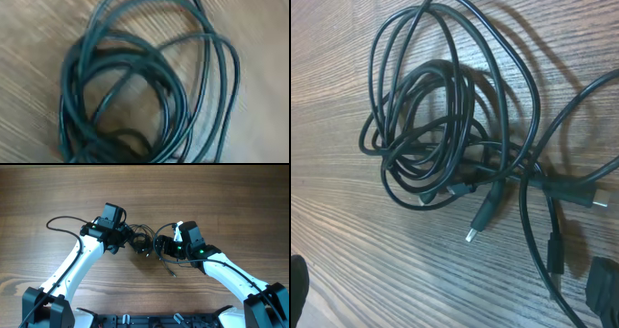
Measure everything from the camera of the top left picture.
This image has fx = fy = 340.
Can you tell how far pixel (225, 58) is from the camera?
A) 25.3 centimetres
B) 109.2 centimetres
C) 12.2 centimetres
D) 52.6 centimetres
A)
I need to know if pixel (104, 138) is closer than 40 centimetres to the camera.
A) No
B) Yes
B)
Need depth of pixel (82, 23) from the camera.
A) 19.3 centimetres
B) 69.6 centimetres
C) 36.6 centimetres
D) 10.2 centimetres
A)
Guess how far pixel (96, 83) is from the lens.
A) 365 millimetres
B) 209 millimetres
B)
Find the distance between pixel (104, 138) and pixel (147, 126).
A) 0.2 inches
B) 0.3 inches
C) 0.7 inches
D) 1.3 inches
D)
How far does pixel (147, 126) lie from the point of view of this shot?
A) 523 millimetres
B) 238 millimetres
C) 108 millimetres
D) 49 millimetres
B)
